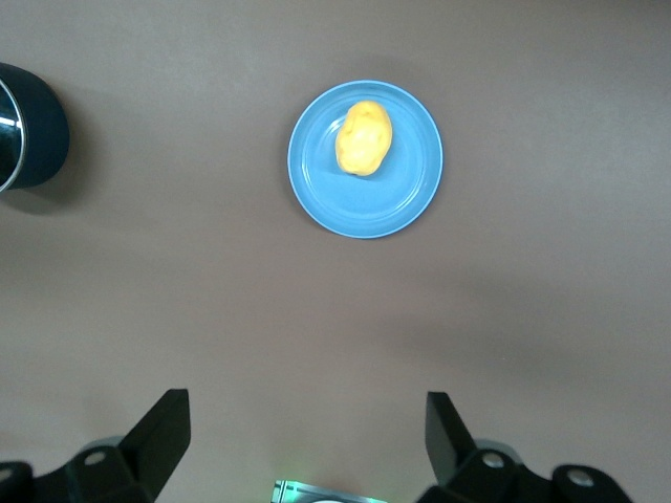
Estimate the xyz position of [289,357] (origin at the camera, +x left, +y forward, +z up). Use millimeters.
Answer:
(73, 617, -159)

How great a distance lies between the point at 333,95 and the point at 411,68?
0.346 feet

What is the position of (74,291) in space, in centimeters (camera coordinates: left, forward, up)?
(39.7, 60.6, -5.8)

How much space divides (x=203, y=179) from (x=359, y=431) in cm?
45.0

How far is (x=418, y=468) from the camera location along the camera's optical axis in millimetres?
655

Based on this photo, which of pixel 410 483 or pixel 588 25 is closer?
pixel 588 25

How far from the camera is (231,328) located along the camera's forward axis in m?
0.610

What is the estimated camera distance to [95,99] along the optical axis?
0.540 meters

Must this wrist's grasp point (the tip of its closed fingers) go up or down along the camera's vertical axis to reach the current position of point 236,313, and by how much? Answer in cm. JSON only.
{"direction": "down", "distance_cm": 3.1}

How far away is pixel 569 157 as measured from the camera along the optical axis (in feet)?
1.750

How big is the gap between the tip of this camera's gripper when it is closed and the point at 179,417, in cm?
5.0

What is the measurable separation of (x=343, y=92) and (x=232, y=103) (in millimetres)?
148

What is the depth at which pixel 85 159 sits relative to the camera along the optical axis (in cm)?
55.9

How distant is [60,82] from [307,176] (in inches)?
13.93

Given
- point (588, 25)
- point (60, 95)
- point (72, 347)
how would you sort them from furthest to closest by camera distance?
point (72, 347) → point (60, 95) → point (588, 25)

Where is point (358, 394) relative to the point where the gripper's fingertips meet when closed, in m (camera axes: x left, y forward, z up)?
(-0.042, 0.463, -0.159)

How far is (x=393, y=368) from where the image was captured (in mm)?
614

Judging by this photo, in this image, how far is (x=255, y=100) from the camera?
0.532 meters

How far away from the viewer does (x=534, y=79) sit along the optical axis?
1.682 ft

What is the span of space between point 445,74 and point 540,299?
1.111 feet

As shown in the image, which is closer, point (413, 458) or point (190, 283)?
point (190, 283)

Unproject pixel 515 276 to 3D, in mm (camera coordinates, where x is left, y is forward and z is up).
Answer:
(-251, 574, -33)

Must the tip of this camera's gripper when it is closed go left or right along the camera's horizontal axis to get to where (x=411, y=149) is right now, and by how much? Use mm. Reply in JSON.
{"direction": "right", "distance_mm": 107}

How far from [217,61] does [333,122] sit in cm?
17.0

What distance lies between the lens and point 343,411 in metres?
0.635

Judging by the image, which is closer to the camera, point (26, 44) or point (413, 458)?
point (26, 44)

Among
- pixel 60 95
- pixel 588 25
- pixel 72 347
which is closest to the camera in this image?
pixel 588 25
